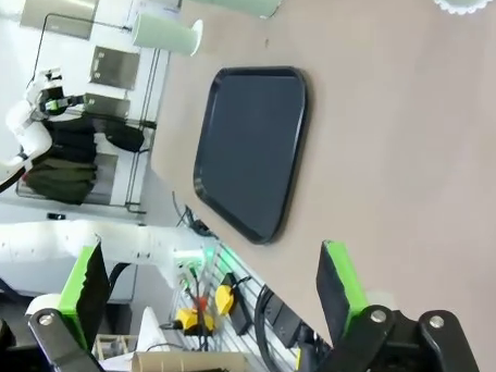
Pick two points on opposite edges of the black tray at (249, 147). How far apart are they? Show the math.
Actual size ~ 26.4 cm
Edge pixels: (232, 226), (266, 67)
Size in pixels = sqrt((266 - 232)**2 + (226 - 67)**2) = 163 px
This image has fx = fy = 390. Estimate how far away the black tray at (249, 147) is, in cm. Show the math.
Depth = focal length * actual size / size in pixels = 390 * 26.4 / 163 = 63.2 cm
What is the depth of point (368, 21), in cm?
42.0
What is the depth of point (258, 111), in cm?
63.9
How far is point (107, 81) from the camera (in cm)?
436.3
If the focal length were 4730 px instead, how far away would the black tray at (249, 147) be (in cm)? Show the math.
Depth = focal length * actual size / size in pixels = 4730 * 26.4 / 163 = 766.1 cm
